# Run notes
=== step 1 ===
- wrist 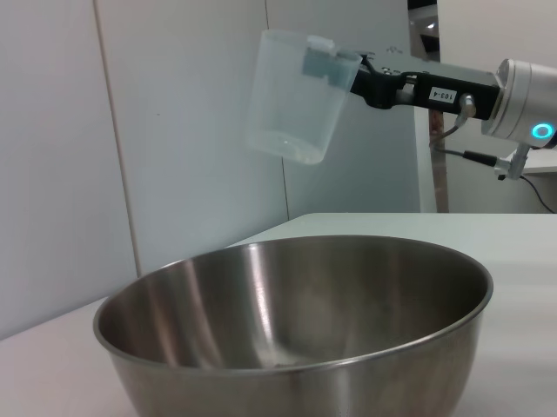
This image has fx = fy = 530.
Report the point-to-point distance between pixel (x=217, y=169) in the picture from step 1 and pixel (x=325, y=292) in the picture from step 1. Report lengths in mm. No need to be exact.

451 mm

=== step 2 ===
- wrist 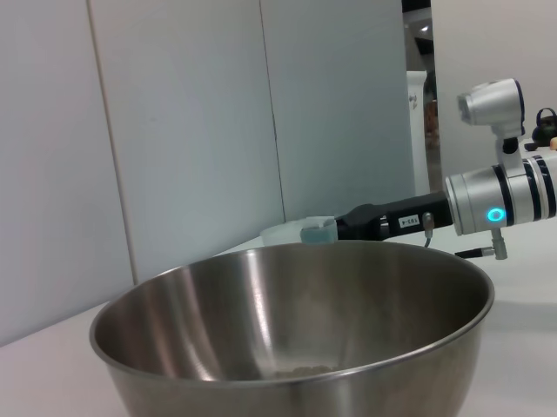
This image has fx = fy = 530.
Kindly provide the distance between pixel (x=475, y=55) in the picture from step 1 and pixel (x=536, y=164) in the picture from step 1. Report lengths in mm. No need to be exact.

1000 mm

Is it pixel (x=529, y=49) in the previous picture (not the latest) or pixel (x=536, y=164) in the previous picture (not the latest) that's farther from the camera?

pixel (x=529, y=49) in the previous picture (not the latest)

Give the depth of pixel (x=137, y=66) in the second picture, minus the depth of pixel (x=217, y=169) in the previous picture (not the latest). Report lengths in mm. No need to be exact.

-126 mm

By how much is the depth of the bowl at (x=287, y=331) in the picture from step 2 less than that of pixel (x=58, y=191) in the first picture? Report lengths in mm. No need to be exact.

195 mm

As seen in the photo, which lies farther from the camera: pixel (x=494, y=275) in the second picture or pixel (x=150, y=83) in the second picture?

pixel (x=150, y=83) in the second picture

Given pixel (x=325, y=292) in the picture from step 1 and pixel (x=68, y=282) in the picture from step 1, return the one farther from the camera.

pixel (x=68, y=282) in the picture from step 1

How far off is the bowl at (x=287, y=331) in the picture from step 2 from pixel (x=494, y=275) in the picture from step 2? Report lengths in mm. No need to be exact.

282 mm

